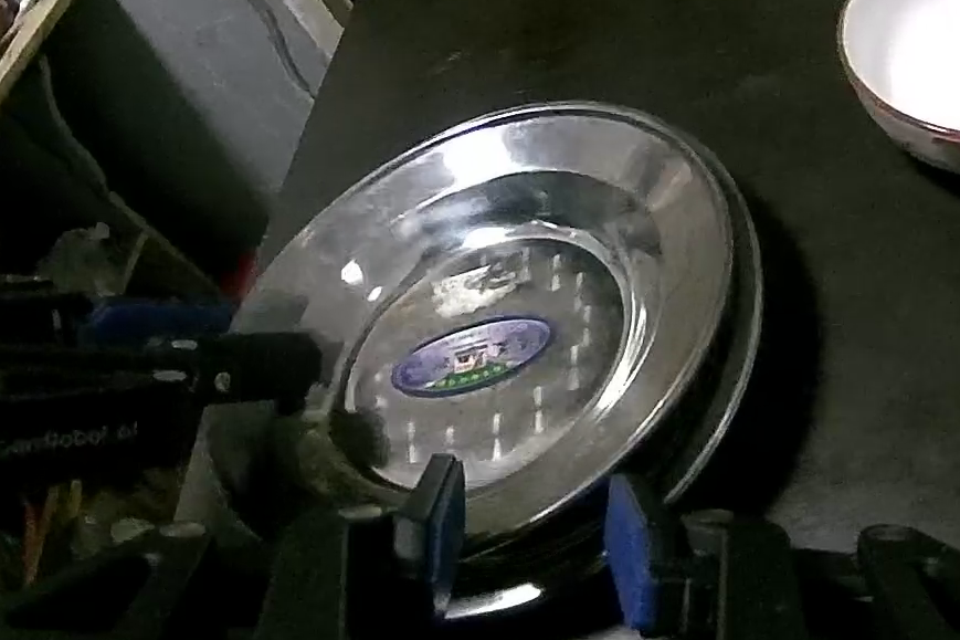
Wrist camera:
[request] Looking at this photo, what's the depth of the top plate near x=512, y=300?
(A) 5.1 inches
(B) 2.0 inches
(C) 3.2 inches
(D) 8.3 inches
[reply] D
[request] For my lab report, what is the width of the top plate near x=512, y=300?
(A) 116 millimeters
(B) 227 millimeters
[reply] A
